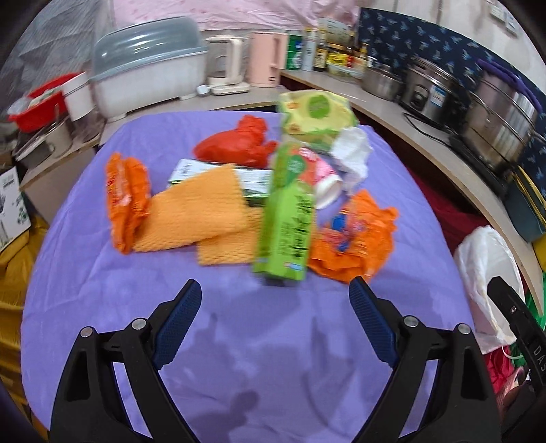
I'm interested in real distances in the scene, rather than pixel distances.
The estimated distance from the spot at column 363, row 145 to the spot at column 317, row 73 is 31 inches.
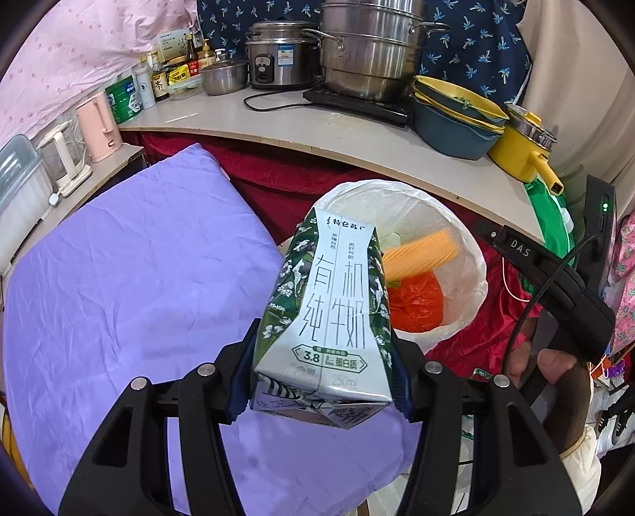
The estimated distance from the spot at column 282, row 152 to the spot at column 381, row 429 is 23 inches.
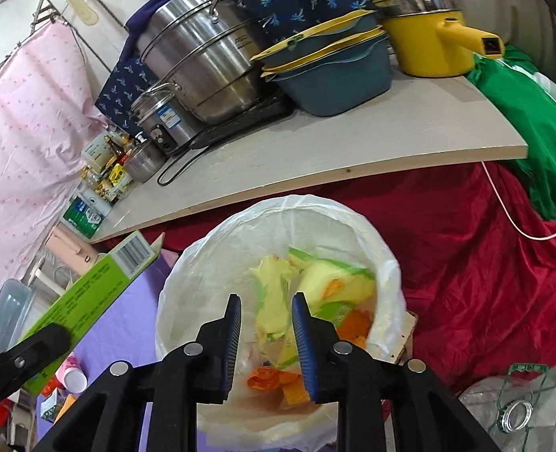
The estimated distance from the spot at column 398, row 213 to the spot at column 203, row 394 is 17 inches.
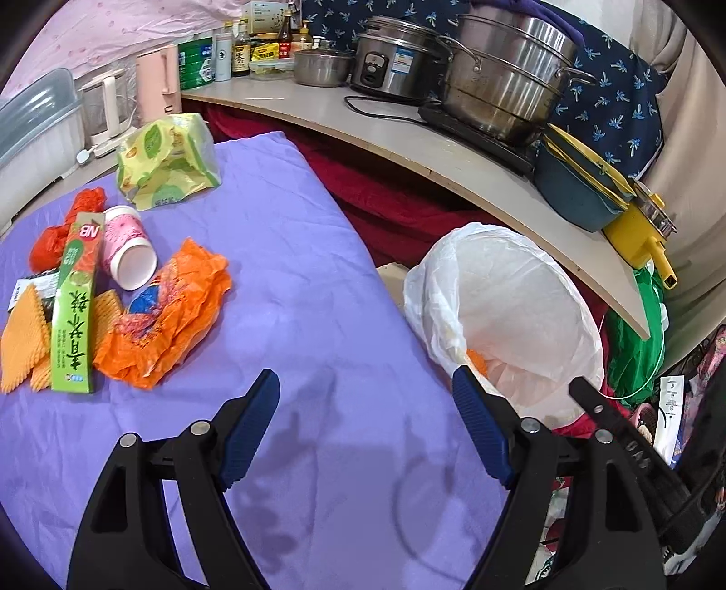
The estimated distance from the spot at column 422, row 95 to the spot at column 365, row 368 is 31 inches.
